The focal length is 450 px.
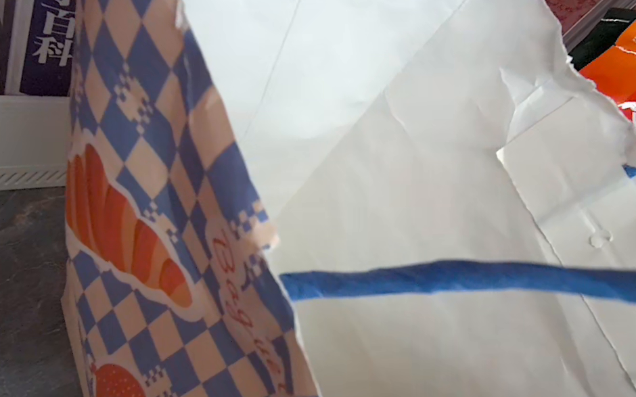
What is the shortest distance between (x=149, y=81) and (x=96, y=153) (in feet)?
0.115

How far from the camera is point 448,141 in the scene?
0.823 ft

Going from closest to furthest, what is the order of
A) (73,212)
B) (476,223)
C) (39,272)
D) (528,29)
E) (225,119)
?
(225,119) < (73,212) < (528,29) < (476,223) < (39,272)

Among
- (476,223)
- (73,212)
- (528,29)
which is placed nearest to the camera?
(73,212)

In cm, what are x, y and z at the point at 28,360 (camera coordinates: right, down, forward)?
(-18.4, 9.8, 28.1)

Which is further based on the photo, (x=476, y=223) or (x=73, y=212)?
(x=476, y=223)

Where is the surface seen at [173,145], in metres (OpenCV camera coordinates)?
(-0.032, -0.010, 0.105)

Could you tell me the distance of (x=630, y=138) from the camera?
218mm

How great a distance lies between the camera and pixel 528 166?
0.239 meters

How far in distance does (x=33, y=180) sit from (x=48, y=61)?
97 mm

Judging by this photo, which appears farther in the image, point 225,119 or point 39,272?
point 39,272

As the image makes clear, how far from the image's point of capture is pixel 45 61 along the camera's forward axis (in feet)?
0.892

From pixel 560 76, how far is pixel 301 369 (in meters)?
0.206

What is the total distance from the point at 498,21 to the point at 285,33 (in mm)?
102

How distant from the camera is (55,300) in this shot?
0.306 metres

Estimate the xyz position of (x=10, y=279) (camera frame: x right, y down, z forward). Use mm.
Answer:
(-205, 52, 300)

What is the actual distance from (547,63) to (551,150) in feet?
0.128

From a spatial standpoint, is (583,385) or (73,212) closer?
(73,212)

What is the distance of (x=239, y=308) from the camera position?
0.099m

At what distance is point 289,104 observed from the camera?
24.2 cm

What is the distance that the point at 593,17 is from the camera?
33.24 inches

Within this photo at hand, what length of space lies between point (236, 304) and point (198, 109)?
0.039 meters

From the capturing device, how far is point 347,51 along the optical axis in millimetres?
225
